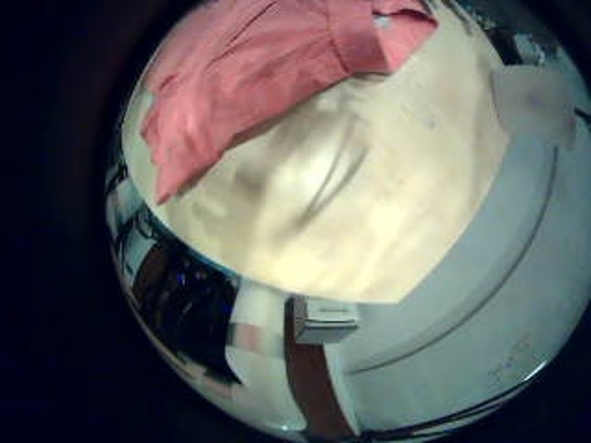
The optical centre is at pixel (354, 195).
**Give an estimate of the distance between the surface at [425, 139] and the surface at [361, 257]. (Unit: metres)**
approx. 0.202 m

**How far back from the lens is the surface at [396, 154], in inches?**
approx. 6.5 in

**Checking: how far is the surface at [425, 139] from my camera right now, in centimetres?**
approx. 16.7 cm

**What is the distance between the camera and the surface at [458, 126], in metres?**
approx. 0.173 m

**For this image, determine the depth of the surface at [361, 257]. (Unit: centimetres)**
approx. 21.4 cm

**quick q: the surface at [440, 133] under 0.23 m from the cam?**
yes

